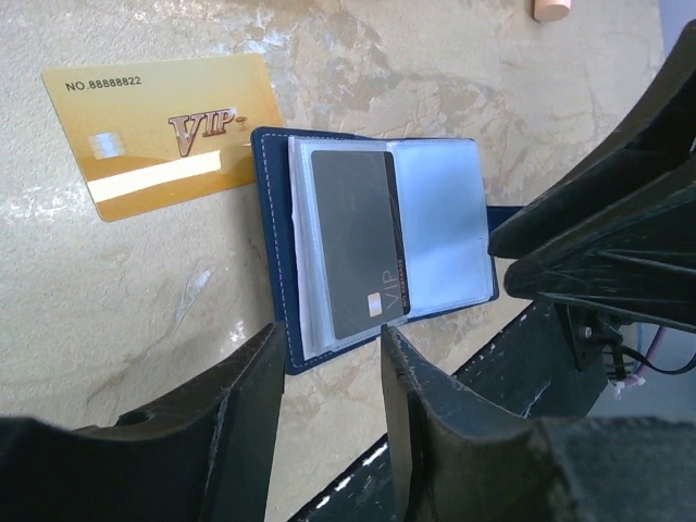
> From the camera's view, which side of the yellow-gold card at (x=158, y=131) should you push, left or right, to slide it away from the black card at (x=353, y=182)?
right
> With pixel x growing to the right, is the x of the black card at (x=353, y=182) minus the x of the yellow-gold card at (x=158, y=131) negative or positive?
positive
